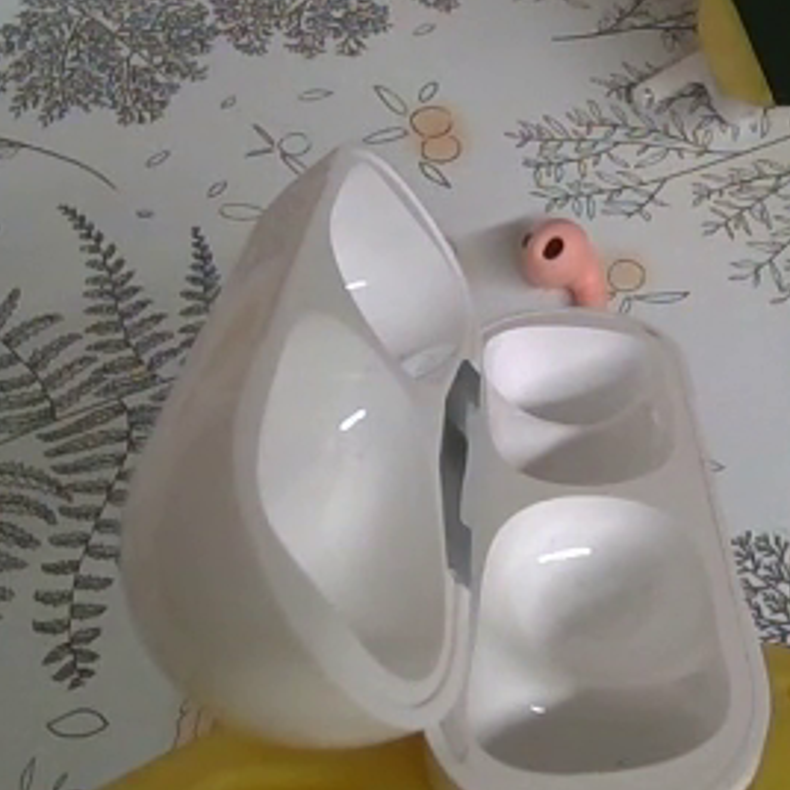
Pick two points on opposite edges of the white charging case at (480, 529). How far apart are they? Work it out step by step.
Physical size ≈ 4.0 cm
Edges: (180, 380), (766, 672)
Size in the image = sqrt((766 - 180)^2 + (672 - 380)^2) = 655 px
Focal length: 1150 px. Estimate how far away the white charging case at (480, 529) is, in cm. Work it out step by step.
Depth = focal length * physical size / size in the image = 1150 * 4.0 / 655 = 7.0 cm
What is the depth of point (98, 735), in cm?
19.2
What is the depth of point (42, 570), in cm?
20.5
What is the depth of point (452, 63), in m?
0.28
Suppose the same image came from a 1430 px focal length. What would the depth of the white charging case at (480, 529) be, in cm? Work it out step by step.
Depth = focal length * physical size / size in the image = 1430 * 4.0 / 655 = 8.7 cm
